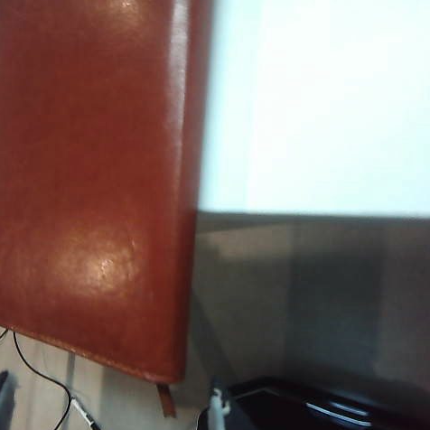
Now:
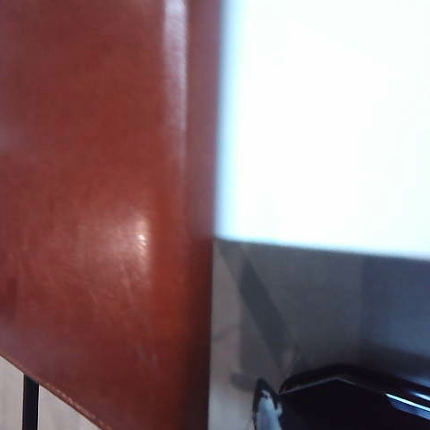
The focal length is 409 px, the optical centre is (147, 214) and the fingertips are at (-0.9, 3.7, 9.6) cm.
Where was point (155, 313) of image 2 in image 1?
[153, 260]
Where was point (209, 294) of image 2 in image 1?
[193, 251]
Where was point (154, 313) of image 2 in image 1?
[151, 260]
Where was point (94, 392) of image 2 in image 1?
[93, 334]
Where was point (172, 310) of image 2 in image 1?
[168, 259]
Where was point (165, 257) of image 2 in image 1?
[163, 219]
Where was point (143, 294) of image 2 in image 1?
[143, 248]
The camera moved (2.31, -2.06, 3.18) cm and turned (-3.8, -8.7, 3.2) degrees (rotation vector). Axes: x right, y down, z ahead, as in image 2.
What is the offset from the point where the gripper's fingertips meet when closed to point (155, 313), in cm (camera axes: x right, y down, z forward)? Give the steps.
In image 1: (153, 260)
Lens distortion: small
Corrected for the turn = (153, 260) rotated by (3.8, 8.7, -3.2) degrees = (217, 231)
Shift in y = 231 - 313 = -82 px
Pixels from centre = 231 - 214 = 17 px
Depth = (focal length * move down - pixels from centre * move ahead) / shift = (409 * (-2.06) - 17 * 3.18) / (-82) = (-842.54 - 54.06) / (-82) = -896.6 / (-82) = 10.9 cm
Right of the camera = (x - centre x) * depth / focal length = (155 - 147) * 10.9 / 409 = 0.2 cm
Down from the camera = (y - centre y) * depth / focal length = (313 - 214) * 10.9 / 409 = 2.6 cm
From the fingertips = (right, down, depth) - fingertips = (0.2, 2.6, 10.9) - (-0.9, 3.7, 9.6) = (1.1, -1.1, 1.3) cm
Between the fingers? no
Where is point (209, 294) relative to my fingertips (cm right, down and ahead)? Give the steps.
In image 1: (193, 251)
Lens distortion: small
Corrected for the turn = (193, 251) rotated by (3.8, 8.7, -3.2) degrees = (258, 220)
Shift in y = 220 - 294 = -74 px
Pixels from centre = 220 - 214 = 6 px
Depth = (focal length * move down - pixels from centre * move ahead) / shift = (409 * (-2.06) - 6 * 3.18) / (-74) = (-842.54 - 19.08) / (-74) = -861.62 / (-74) = 11.6 cm
Right of the camera = (x - centre x) * depth / focal length = (209 - 147) * 11.6 / 409 = 1.8 cm
Down from the camera = (y - centre y) * depth / focal length = (294 - 214) * 11.6 / 409 = 2.3 cm
From the fingertips = (right, down, depth) - fingertips = (1.8, 2.3, 11.6) - (-0.9, 3.7, 9.6) = (2.7, -1.4, 2.0) cm
Between the fingers? no
